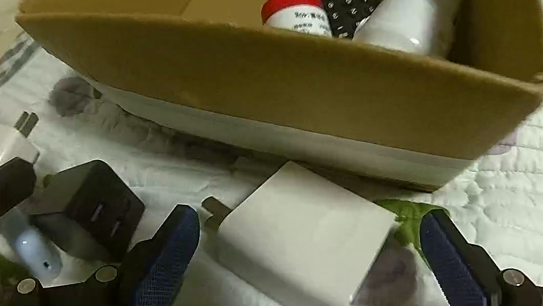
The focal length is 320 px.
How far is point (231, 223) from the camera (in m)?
0.101
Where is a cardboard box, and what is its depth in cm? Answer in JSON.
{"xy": [260, 67], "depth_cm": 7.6}
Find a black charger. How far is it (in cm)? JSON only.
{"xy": [92, 210], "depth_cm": 12.0}
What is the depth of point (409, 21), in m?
0.125
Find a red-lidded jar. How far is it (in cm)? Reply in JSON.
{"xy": [296, 13], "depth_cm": 15.1}
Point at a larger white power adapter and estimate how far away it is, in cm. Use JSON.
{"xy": [306, 248], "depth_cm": 9.8}
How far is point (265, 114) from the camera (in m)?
0.103
